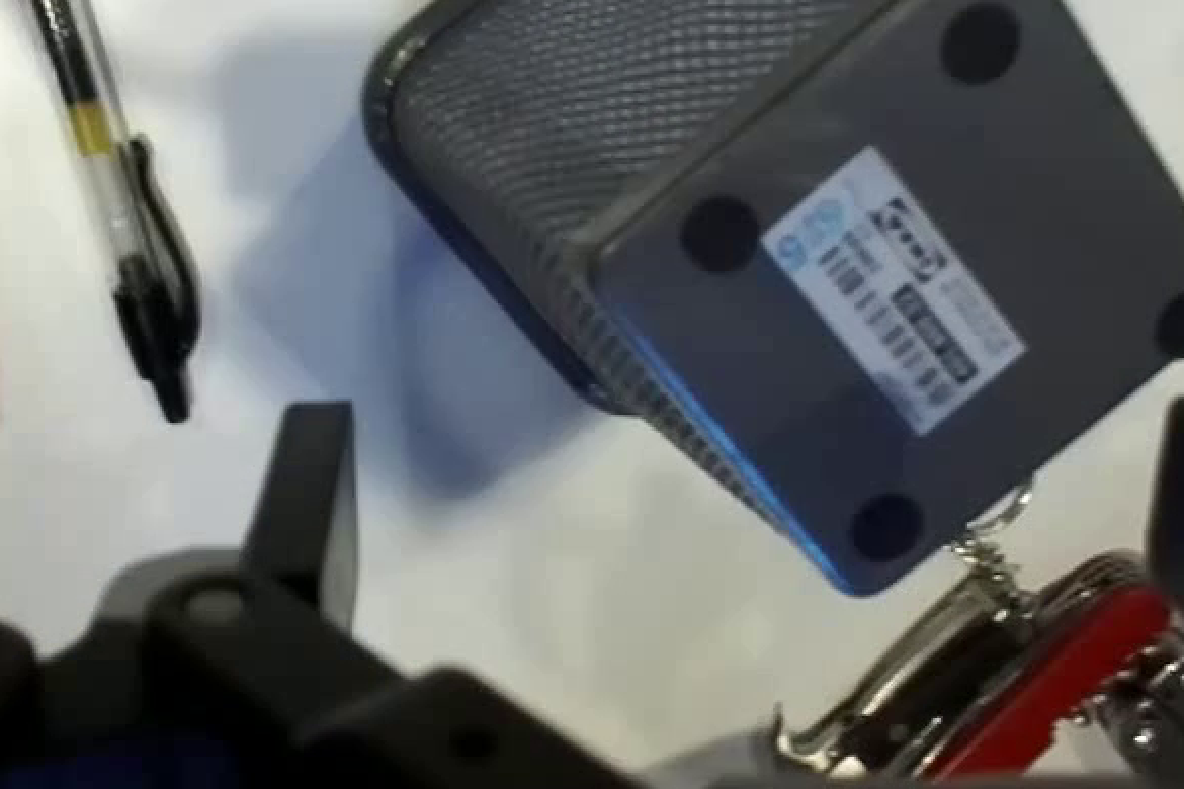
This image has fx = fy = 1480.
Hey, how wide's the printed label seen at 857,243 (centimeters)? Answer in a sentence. For the printed label seen at 857,243, the width is 1.8 centimeters.
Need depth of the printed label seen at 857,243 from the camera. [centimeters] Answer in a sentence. Relative to the camera, the printed label seen at 857,243 sits at a depth of 18.6 centimeters.
